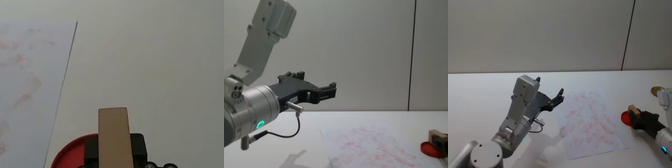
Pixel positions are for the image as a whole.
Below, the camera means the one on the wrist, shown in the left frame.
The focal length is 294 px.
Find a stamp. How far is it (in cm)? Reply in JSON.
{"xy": [114, 147], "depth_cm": 15.1}
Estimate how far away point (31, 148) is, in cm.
20.5
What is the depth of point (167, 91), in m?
0.253
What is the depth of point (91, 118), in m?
0.227
